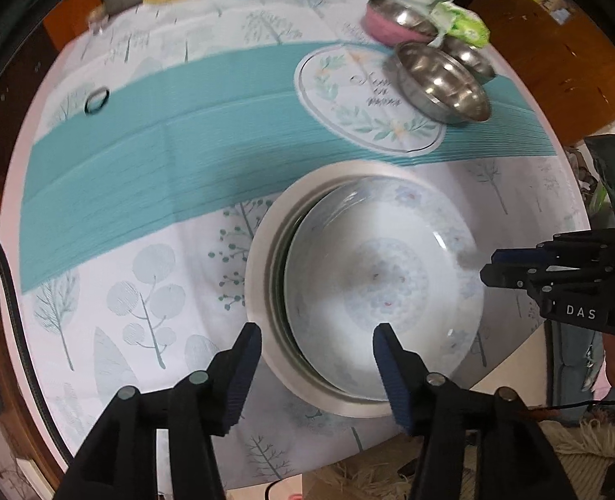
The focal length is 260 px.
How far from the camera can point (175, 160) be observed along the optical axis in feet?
0.689

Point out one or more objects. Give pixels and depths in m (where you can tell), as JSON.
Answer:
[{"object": "white patterned ceramic bowl", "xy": [381, 282], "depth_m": 0.201}, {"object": "tablecloth", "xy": [120, 157], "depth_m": 0.202}, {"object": "pink holder", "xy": [395, 21]}, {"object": "green packet", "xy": [465, 24]}, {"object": "wider pale plate", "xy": [260, 249], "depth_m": 0.190}, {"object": "dark hair tie", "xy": [97, 100]}]

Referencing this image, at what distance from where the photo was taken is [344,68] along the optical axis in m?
0.267

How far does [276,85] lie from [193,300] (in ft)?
0.782

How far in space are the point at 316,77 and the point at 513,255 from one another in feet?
0.906

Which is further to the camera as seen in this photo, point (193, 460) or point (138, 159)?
point (138, 159)

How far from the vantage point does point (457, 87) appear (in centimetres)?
26.9

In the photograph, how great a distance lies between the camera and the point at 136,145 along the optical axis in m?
0.207

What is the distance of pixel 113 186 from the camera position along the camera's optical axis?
7.70 inches

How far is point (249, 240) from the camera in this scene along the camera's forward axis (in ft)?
0.678

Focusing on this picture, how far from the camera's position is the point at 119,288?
0.180 metres

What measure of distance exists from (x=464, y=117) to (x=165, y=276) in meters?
0.342

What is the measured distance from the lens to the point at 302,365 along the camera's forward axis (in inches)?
7.05

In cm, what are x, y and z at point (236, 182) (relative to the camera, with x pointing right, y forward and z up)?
(-6.2, 21.5, 6.0)

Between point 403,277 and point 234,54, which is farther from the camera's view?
point 234,54

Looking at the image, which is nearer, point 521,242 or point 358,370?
point 358,370

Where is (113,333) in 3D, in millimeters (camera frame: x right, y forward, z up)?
(-173, 171, -71)

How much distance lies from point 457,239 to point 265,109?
22.7 centimetres
